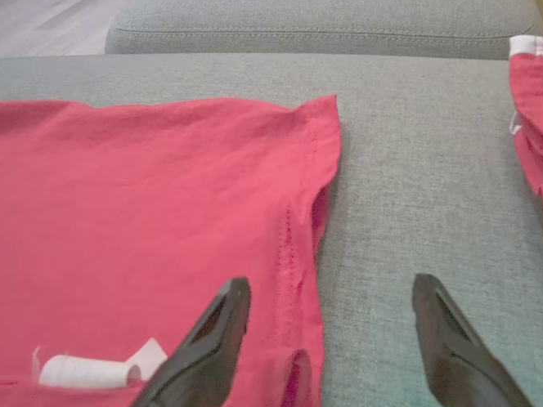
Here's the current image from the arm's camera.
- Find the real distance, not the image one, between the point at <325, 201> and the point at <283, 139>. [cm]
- 5.0 centimeters.
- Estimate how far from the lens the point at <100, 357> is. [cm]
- 13.2 centimeters.
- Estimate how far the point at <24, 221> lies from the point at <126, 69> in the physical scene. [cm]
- 17.0 centimeters.
